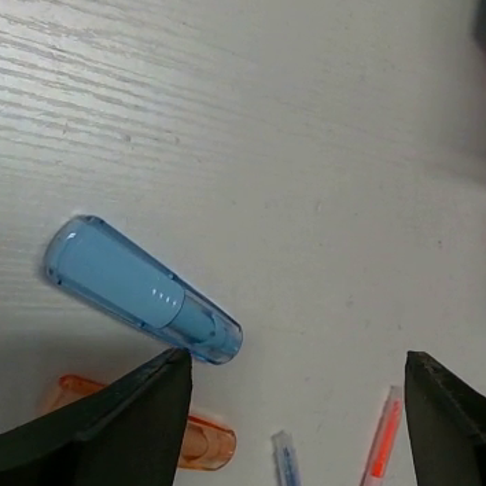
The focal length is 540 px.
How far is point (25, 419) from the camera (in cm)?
19.6
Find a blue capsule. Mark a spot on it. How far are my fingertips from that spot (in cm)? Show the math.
Where the fingertips would meet: at (295, 362), depth ≈ 14.9 cm
Blue capsule: at (140, 290), depth ≈ 19.7 cm
Ahead = object depth − fingertip depth = 19.7 − 14.9 = 4.8 cm
Right of the fingertips ≈ -5.8 cm
Down from the fingertips ≈ -2.1 cm
Distance = √(ahead² + right² + down²) = √(4.8² + (-5.8)² + (-2.1)²) = 7.8 cm
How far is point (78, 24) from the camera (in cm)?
17.8
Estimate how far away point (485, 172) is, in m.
0.32
